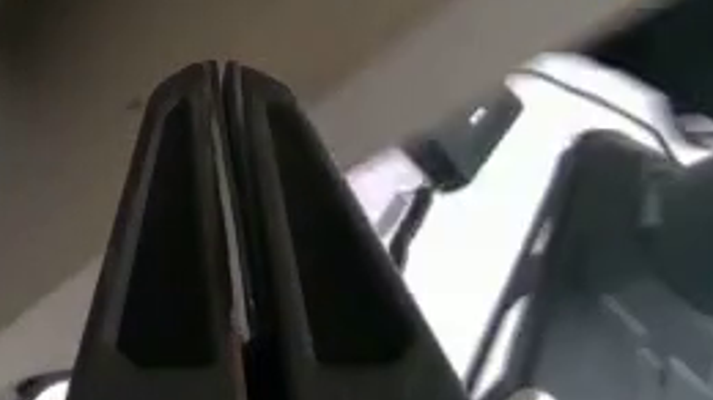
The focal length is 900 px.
Question: quick q: pixel (648,302) farther from cam than pixel (500,160)? Yes or no?
Answer: no

Question: What's the camera's distance to pixel (634,190), in cm? Number only.
Answer: 53.9

Question: Does pixel (670,393) lie beyond 80 cm of the camera? Yes or no?
Answer: no

Question: I'd like the distance from the camera to pixel (629,297). (Unit: cm) Number only.
Answer: 51.4

Question: please estimate depth for pixel (571,272)
(Unit: cm) Number only.
Answer: 50.4

Question: What's the camera's distance to pixel (525,321), in cm? Number only.
Answer: 49.1

